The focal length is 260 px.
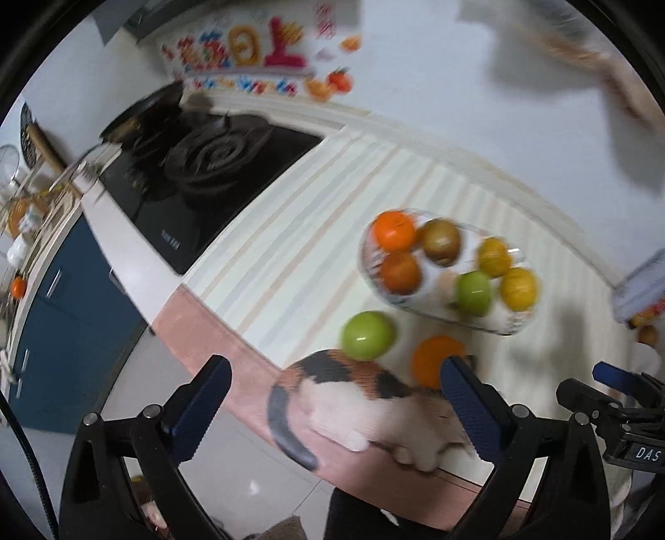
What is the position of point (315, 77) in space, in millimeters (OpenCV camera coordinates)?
(-42, -449, 425)

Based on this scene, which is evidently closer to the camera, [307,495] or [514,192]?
[514,192]

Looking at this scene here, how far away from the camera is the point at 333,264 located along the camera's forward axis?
1.177 ft

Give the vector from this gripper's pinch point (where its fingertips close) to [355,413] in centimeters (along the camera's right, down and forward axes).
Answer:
(2.6, 12.1, 14.5)

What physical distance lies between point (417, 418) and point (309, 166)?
450mm

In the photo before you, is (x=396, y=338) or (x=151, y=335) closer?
(x=396, y=338)

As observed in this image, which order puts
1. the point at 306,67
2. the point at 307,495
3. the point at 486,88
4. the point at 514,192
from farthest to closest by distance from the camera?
1. the point at 307,495
2. the point at 306,67
3. the point at 514,192
4. the point at 486,88

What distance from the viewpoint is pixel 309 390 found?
11.39 inches

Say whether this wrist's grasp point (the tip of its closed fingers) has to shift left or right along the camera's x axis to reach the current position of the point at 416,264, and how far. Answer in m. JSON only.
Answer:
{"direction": "right", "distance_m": 0.098}

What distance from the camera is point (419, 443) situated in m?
0.254

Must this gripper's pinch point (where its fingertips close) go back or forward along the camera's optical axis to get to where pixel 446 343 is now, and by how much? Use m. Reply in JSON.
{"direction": "forward", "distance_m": 0.132}

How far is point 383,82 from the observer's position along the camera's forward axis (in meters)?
0.365

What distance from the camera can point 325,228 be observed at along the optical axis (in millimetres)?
385

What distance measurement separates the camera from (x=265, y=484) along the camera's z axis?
82.2cm

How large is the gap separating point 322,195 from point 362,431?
1.182 ft

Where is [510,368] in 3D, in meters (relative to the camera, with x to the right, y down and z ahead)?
(0.247, 0.121, 0.281)

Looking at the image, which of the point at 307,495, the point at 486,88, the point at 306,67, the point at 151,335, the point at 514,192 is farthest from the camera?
the point at 151,335

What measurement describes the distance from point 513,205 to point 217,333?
0.568 metres

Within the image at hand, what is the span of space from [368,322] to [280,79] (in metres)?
0.597

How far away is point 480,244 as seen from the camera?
12.46 inches

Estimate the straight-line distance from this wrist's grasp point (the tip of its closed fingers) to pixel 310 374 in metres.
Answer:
0.187

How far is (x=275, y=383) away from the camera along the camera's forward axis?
294 millimetres

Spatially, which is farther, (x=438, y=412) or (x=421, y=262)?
(x=421, y=262)

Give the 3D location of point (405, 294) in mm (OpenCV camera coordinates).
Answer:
(87, 15, 305)

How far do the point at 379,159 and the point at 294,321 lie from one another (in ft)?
1.127

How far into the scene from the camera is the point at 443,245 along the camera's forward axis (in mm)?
297

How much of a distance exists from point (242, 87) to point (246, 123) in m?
0.222
